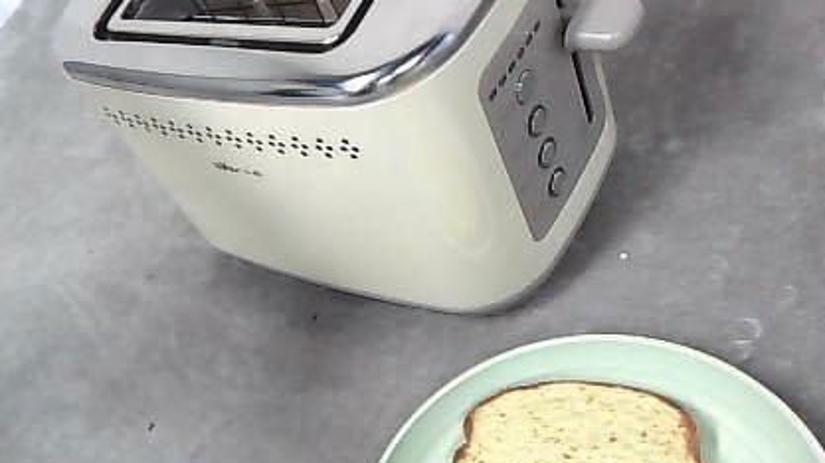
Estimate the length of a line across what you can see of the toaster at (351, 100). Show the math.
True size ≈ 26.2 cm
Endpoints: (95, 100), (608, 100)
Size in the image = 608 − 95 = 513 px
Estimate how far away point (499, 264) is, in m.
0.438
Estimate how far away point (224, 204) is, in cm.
49.9
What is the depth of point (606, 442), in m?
0.400
